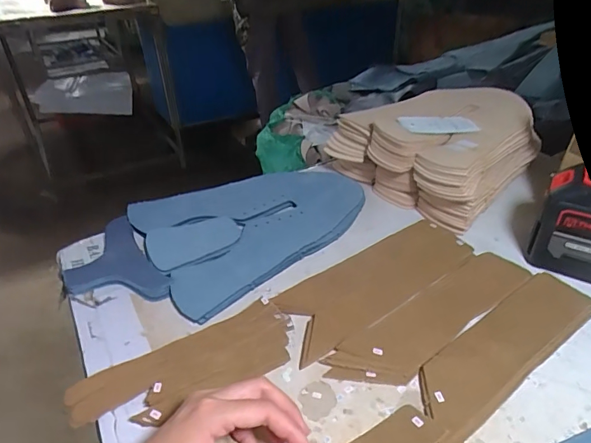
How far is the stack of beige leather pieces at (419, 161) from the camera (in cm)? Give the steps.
Edge pixels: (323, 149), (540, 149)
Actual size ≈ 31.6 cm
Size in the image = 540 - 323 = 217 px
Focal length ≈ 430 px
Distance = focal length · actual size / size in the image = 430 · 31.6 / 217 = 62.6 cm
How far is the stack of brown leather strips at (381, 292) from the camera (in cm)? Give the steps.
Edge pixels: (301, 359), (471, 252)
Actual size ≈ 21.7 cm
Size in the image = √((471 - 301)² + (359 - 252)²) = 201 px
Distance = focal length · actual size / size in the image = 430 · 21.7 / 201 = 46.4 cm
